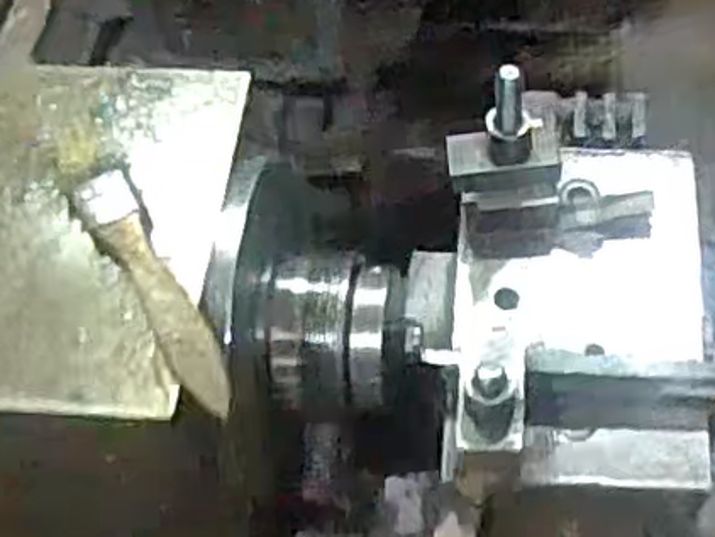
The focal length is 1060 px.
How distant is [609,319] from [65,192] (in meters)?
0.235

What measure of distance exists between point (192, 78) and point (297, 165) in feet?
0.844

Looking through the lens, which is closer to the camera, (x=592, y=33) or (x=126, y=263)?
(x=126, y=263)

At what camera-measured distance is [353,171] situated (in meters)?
0.716

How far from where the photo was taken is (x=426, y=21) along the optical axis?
2.330 feet

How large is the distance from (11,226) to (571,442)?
0.237m

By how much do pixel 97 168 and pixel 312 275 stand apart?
0.298ft

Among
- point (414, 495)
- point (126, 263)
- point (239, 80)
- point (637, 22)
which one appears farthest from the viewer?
point (637, 22)

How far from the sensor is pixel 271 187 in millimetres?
684

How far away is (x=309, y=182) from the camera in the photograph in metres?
0.702

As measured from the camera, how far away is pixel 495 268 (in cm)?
48.5

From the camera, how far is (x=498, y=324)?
0.477 meters

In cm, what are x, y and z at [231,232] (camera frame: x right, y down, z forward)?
(-4.6, -1.3, 39.7)

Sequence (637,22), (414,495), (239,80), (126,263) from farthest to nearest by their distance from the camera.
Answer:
(637,22)
(414,495)
(239,80)
(126,263)

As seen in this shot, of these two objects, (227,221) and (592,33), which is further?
(592,33)

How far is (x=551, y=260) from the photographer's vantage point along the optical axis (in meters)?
0.484

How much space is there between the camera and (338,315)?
1.381ft

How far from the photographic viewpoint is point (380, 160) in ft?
2.390

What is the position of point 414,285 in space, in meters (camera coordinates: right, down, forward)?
(0.031, 0.009, 0.561)

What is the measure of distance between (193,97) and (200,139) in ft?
0.076

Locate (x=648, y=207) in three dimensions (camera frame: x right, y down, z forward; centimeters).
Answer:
(13.7, -2.9, 49.3)

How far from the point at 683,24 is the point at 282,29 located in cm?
34.0
